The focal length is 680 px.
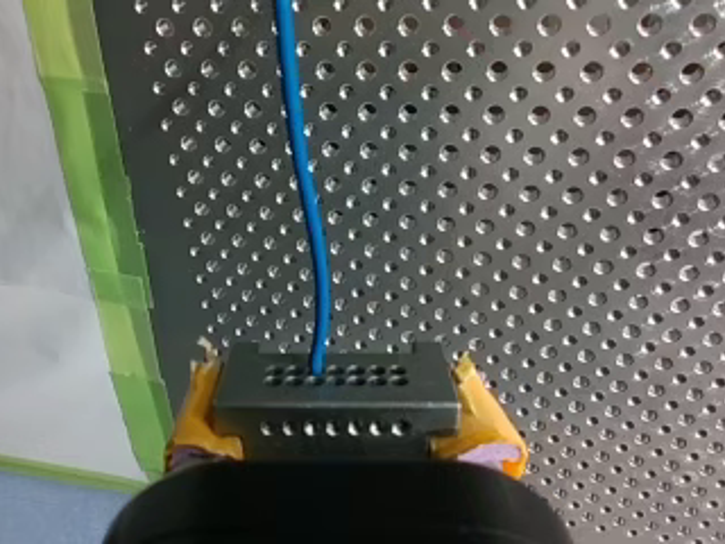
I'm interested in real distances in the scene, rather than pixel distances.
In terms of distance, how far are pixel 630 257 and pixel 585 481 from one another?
17.2 centimetres

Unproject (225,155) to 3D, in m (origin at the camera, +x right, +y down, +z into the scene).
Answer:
(-0.074, -0.063, 0.366)

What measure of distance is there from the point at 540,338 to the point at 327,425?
298mm

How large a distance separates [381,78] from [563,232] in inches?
4.77

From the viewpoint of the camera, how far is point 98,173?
39.1 cm

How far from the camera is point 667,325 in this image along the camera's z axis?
0.371m

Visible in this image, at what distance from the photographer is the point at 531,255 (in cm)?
36.4

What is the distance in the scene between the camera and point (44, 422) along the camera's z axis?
54.8cm

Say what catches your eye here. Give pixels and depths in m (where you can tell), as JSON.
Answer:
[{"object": "blue cable", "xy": [302, 171]}, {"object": "connector", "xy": [336, 384], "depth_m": 0.120}, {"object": "green tape", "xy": [107, 227], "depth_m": 0.412}]

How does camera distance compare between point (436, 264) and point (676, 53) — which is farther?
point (436, 264)

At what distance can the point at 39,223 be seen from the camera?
426 millimetres

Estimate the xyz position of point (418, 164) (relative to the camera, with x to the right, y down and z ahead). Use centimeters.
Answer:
(2.8, -5.4, 34.8)

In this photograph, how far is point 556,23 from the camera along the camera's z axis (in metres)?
0.299

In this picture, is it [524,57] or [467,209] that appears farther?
[467,209]

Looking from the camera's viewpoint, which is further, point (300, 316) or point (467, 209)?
point (300, 316)

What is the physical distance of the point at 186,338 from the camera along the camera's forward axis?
0.452 metres

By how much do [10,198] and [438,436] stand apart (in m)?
0.393

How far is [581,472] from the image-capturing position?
1.462ft
